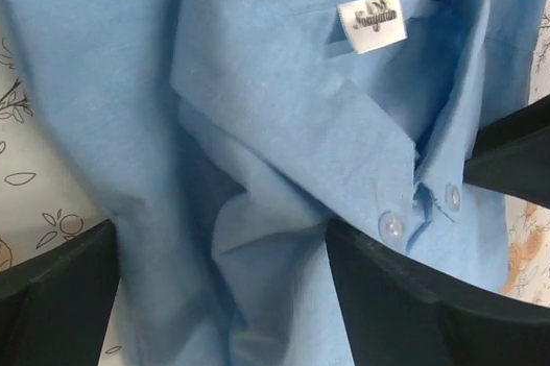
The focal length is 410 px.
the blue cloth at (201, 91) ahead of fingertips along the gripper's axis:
1.5 centimeters.
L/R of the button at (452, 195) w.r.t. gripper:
Right.
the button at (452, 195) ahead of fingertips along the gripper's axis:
2.9 centimeters.
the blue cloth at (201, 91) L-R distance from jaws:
Left by 0.6 centimeters.
